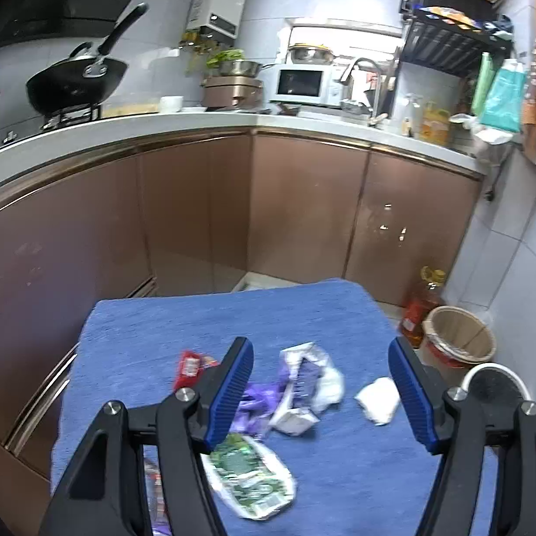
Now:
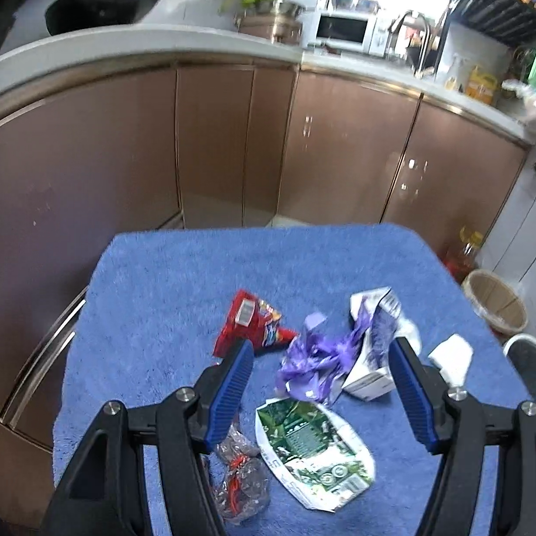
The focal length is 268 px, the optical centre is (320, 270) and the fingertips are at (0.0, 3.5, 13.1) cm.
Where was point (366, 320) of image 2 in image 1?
[289, 371]
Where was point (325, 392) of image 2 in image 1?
[255, 428]
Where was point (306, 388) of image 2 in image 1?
[236, 423]
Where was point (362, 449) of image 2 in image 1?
[285, 473]
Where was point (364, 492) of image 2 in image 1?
[287, 508]
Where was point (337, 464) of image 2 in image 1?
[262, 483]
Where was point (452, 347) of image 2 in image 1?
[379, 389]
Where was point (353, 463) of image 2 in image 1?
[275, 483]
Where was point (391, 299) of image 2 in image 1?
[315, 351]
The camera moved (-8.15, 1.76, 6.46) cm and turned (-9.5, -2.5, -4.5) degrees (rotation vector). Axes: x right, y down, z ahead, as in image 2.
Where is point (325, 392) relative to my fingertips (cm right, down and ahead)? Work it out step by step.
Same point in image 1: (255, 428)
Lens distortion: too large to triangulate
Depth by eye ~ 23.1 cm
Right of the camera ~ 0.4 cm
Down from the camera ~ 11.3 cm
Offset = (right, down, depth) - fingertips = (0.4, 11.3, 23.1) - (0.0, 3.5, 13.1) = (0.4, 7.8, 10.0) cm
Would closing now pinch that exact spot? no
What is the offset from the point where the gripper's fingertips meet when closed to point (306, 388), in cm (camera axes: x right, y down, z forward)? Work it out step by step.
Same point in image 1: (236, 423)
Lens distortion: too large to triangulate
Depth by eye ~ 20.6 cm
Right of the camera ~ -1.2 cm
Down from the camera ~ 9.7 cm
Offset = (right, down, depth) - fingertips = (-1.2, 9.7, 20.6) - (0.0, 3.5, 13.1) = (-1.2, 6.2, 7.5) cm
Would closing now pinch that exact spot? no
